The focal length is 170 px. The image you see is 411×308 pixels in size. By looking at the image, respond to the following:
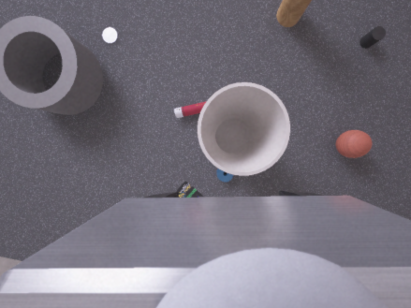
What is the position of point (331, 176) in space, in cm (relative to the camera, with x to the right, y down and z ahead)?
(19.8, 3.5, 25.1)

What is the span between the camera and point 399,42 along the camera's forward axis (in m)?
0.234

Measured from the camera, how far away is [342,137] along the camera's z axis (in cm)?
22.4

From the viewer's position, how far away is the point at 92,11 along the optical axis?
264 mm

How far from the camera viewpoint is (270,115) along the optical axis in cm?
17.1

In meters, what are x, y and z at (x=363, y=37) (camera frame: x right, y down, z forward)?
(0.231, -0.169, 0.231)

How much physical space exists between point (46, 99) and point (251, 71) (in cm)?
28.0

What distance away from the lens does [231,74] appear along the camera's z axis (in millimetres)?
254

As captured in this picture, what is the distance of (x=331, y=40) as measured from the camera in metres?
0.241

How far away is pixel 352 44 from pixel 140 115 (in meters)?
0.338

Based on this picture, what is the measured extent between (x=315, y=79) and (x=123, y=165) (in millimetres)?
327

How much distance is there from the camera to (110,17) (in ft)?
0.862

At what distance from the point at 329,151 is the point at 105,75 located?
36.8 cm

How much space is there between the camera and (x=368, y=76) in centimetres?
23.9

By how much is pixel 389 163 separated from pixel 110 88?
44.7cm

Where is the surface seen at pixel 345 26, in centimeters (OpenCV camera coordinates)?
(20.9, -19.1, 23.8)

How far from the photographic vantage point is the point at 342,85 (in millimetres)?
243
